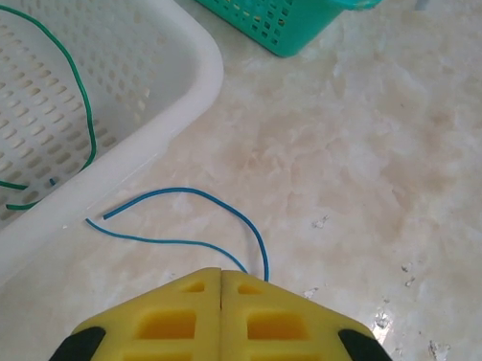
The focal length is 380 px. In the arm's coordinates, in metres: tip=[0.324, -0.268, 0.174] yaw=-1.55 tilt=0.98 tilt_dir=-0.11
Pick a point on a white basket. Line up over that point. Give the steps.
White basket: at (2, 110)
Spot straight below the gripper: (169, 331)
Offset right in the image ≈ -0.129 m
Offset up in the image ≈ 0.138 m
Image right, in the arm's axes = (cos(yaw), sin(yaw)) = (cos(-1.55), sin(-1.55)) = (0.021, -1.000)
Image up, in the arm's axes = (-sin(yaw), cos(yaw)) = (1.000, 0.021)
Move = offset right × image right + offset up × image up = -0.129 × (0.021, -1.000) + 0.138 × (1.000, 0.021) = (0.135, 0.132) m
New position = tip + move = (0.324, -0.268) + (0.135, 0.132) = (0.459, -0.136) m
Distance to move = √(0.135² + 0.132²) = 0.189 m
Lined up before the move (within 0.02 m)? 0.189 ≥ 0.02, so no
